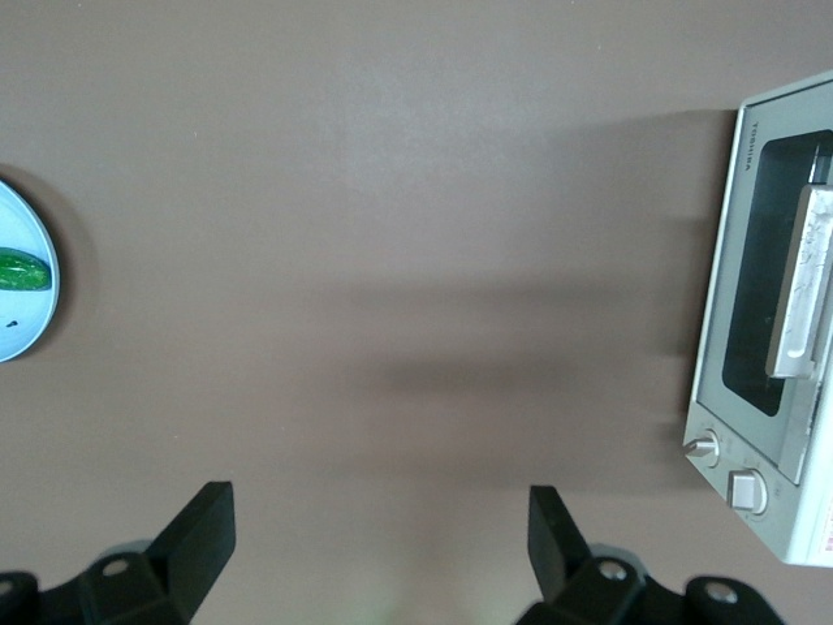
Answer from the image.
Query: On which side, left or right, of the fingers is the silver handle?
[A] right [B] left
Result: A
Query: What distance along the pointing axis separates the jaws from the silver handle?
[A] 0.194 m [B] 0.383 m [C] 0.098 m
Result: A
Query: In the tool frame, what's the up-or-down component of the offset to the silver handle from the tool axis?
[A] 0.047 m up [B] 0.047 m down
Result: A
